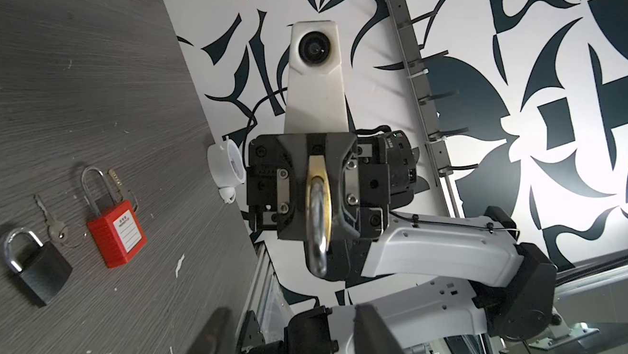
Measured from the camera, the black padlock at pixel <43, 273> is 22 centimeters away.
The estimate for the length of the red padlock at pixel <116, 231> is 9 centimeters.
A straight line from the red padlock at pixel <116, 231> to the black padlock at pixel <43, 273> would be 7 centimeters long.
